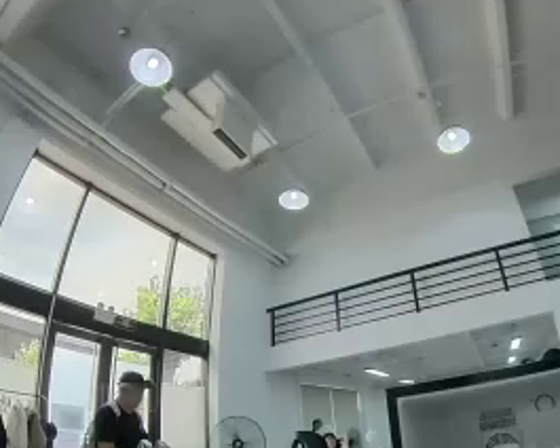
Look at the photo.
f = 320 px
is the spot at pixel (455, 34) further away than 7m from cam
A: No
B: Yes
A: No
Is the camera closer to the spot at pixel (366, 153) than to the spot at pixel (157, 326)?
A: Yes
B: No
B: No
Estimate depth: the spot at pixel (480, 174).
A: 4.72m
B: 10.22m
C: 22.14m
A: 4.72m
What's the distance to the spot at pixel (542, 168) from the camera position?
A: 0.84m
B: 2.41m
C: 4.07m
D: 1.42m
C: 4.07m
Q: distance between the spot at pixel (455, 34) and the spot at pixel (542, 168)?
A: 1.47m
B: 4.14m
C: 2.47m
C: 2.47m
